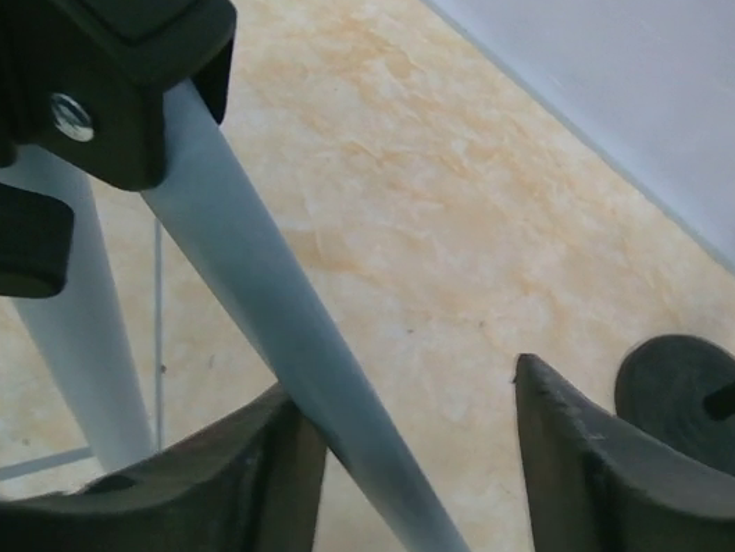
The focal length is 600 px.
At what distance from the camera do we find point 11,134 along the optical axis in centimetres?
8.5

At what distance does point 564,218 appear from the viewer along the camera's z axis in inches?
16.89

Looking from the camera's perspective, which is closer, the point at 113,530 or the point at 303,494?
the point at 113,530

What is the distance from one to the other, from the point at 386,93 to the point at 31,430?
0.315m

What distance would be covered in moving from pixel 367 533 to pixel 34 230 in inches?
9.48

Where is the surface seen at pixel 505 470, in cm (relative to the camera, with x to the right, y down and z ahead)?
(7.5, 10.6, 31.8)

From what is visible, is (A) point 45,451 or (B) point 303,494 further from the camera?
(A) point 45,451

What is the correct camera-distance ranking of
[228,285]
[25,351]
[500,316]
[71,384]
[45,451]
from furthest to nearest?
[500,316] → [25,351] → [45,451] → [71,384] → [228,285]

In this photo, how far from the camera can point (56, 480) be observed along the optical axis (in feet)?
0.906

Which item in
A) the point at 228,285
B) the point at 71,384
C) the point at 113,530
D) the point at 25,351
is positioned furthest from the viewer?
the point at 25,351

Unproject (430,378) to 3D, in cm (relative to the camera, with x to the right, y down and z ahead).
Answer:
(3.6, 5.8, 33.8)

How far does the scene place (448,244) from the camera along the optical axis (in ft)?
1.291

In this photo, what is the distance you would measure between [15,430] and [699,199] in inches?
19.05

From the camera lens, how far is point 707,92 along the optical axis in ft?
1.384

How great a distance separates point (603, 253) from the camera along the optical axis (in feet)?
1.376

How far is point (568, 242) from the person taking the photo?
0.418m

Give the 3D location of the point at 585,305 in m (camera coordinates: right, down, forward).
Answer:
(0.147, 0.020, 0.390)

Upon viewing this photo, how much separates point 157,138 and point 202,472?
0.043 metres

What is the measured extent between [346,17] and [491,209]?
0.208 meters

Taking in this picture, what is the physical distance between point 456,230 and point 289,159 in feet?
0.389

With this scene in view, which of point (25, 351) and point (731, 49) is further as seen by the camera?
point (731, 49)

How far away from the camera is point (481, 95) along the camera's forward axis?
0.484 metres

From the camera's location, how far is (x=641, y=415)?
0.338 meters
